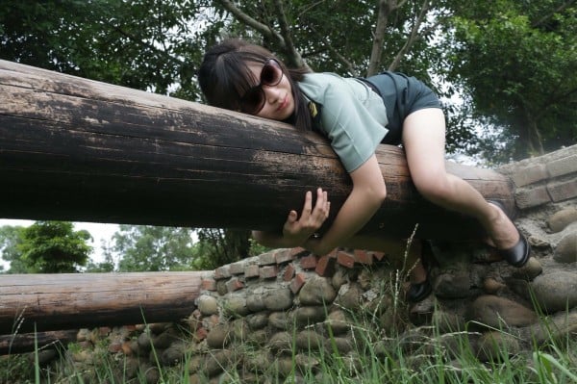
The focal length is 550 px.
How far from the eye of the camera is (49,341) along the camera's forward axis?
5039mm

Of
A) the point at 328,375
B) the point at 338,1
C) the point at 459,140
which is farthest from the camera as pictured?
the point at 459,140

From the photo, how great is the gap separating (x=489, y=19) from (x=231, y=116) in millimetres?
9116

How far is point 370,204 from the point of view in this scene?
1.89 metres

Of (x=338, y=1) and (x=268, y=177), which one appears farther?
(x=338, y=1)

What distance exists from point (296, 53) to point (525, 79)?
4.89 m

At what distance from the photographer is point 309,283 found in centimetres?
313

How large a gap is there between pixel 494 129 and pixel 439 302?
10447 mm

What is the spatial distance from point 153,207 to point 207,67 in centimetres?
75

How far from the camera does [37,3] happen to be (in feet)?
19.6

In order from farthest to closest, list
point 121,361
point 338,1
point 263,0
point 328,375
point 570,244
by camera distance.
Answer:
point 338,1, point 263,0, point 121,361, point 570,244, point 328,375

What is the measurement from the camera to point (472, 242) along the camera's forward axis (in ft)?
8.29

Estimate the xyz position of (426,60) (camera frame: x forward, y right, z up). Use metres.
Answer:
(9.22, 2.30, 2.19)

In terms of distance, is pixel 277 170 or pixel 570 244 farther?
pixel 570 244

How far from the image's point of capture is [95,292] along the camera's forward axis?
3934mm

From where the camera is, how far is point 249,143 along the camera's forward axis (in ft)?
5.55

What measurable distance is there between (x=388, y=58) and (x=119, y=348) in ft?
20.4

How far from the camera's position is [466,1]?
8828mm

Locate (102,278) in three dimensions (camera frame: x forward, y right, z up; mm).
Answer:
(4027, -1352, -629)

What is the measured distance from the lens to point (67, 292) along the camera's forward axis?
12.6 feet

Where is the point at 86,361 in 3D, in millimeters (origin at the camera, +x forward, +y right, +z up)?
(4570, -1669, -1396)

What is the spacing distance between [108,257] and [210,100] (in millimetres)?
14059

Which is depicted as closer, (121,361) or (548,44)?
(121,361)
